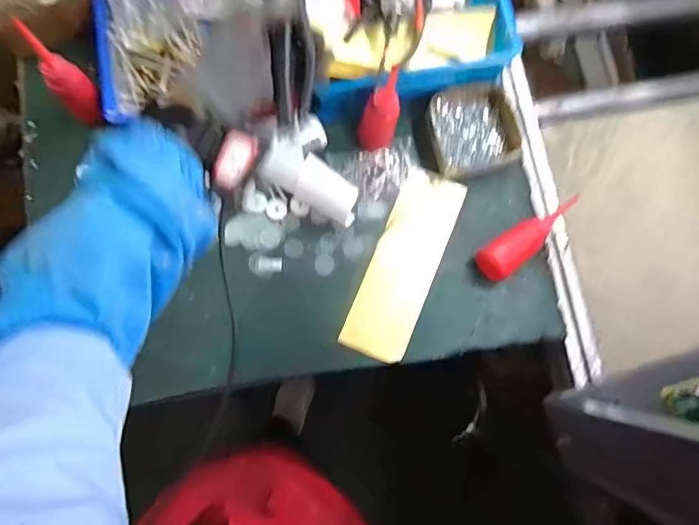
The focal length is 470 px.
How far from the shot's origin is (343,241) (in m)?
0.632

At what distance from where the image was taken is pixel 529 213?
0.634 m

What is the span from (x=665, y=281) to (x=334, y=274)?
0.473 m

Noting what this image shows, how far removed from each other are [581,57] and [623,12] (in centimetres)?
18.6

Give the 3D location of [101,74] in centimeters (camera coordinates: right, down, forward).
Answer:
(-32.0, -24.3, 60.1)

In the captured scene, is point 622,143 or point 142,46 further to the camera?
point 622,143

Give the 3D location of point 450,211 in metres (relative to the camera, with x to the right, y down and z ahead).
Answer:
(0.140, -0.070, 0.644)

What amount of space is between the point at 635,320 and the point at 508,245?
8.46 inches

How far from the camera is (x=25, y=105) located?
0.639 metres

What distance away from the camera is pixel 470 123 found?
649mm

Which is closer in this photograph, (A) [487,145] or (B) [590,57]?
(A) [487,145]

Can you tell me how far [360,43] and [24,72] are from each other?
1.542ft

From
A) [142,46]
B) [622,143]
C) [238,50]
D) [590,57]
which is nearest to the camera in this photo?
[238,50]

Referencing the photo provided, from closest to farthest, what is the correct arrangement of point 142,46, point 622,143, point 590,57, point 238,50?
1. point 238,50
2. point 142,46
3. point 622,143
4. point 590,57

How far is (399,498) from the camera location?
145.3 cm

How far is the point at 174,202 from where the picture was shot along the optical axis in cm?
34.4

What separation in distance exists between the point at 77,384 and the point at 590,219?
66.3 cm

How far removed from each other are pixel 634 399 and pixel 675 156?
1.201ft

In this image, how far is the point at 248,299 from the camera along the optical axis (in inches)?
24.53

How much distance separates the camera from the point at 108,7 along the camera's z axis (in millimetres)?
586

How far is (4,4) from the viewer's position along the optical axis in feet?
1.961

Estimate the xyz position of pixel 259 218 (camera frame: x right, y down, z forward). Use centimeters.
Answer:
(-12.2, -5.9, 63.1)
